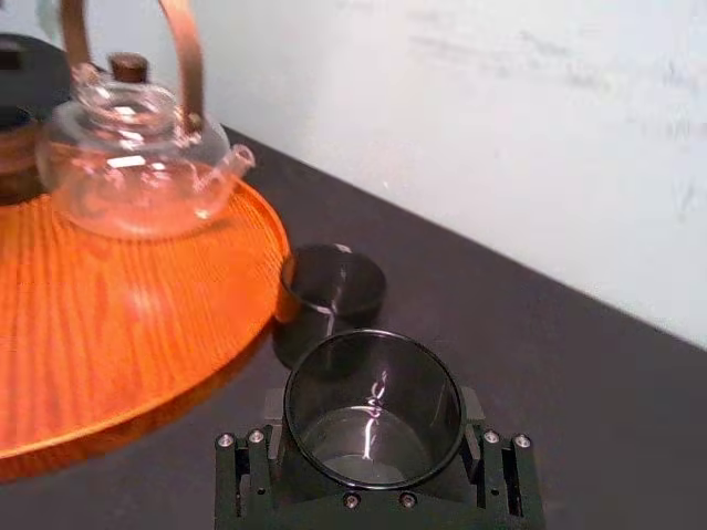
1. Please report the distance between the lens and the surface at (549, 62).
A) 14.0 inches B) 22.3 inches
A
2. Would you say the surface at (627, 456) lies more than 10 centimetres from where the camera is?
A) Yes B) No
A
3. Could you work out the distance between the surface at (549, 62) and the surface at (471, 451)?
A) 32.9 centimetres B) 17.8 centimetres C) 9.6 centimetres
A
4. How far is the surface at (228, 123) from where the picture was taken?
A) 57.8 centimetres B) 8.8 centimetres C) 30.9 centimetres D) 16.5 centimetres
A
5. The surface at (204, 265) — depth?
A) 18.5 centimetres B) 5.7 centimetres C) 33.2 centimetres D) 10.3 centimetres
C
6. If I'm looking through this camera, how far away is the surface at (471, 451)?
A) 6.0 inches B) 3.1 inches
A
